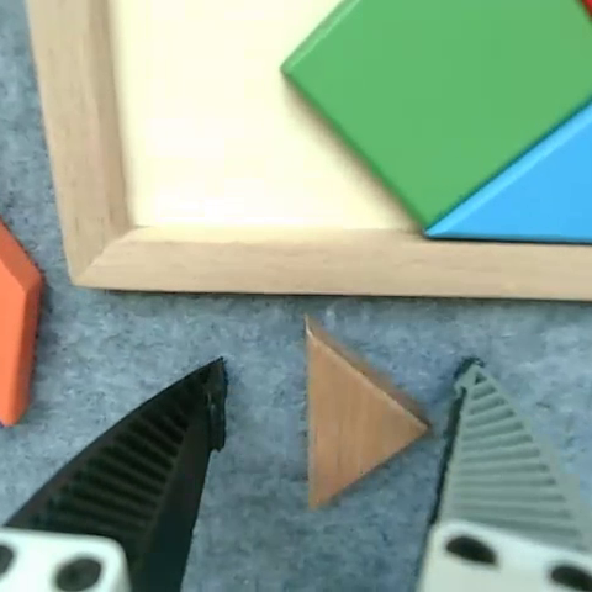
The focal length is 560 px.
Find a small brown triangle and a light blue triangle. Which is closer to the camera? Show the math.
Small brown triangle: pixel (350, 419), depth: about 11.6 cm
Light blue triangle: pixel (565, 184), depth: about 9.0 cm
Depths: 9.0 < 11.6
Answer: light blue triangle
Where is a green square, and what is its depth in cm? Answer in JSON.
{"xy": [454, 98], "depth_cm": 8.5}
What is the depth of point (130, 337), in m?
0.117
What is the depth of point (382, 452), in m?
0.118
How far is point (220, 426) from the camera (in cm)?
11.9
